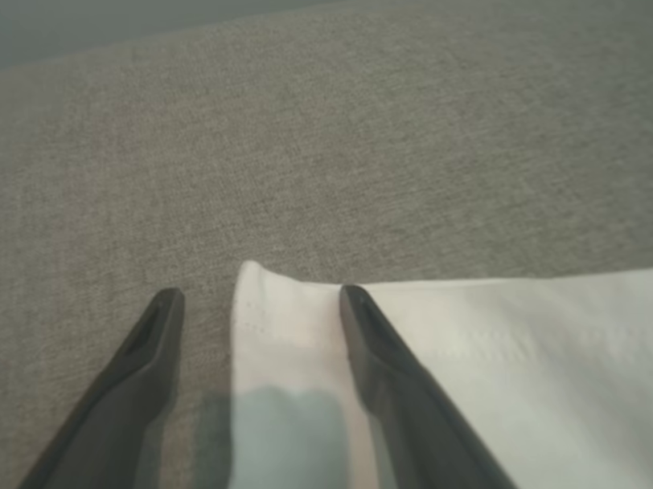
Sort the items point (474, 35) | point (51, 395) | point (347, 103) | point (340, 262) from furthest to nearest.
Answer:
point (474, 35) > point (347, 103) > point (340, 262) > point (51, 395)

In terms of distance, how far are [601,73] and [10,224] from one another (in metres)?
0.203

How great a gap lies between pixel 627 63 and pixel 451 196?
10.3 centimetres

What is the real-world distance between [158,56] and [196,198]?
0.064 m

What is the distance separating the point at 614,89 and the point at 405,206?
9.9 centimetres

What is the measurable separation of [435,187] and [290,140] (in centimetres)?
4.5

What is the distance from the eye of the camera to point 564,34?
0.549 feet

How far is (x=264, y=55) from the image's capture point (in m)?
0.141

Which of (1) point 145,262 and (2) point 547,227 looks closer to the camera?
(1) point 145,262

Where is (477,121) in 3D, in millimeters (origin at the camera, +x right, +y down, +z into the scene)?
(48, -39, 137)

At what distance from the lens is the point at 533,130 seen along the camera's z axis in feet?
0.453

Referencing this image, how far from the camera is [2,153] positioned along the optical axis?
0.106 meters

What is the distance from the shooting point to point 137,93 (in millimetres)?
125

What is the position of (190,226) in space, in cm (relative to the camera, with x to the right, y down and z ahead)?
(-3.7, -0.5, 10.4)

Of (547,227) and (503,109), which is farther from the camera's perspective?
(503,109)

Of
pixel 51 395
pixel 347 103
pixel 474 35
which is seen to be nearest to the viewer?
pixel 51 395

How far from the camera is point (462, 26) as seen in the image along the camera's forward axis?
16.2 cm

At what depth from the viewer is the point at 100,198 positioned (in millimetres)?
103

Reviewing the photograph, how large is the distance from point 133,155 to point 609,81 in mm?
167

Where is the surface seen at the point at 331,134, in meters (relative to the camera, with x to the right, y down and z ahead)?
(0.001, -0.034, 0.126)

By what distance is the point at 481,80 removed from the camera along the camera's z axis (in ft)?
0.483

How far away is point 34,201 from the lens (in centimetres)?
10.0
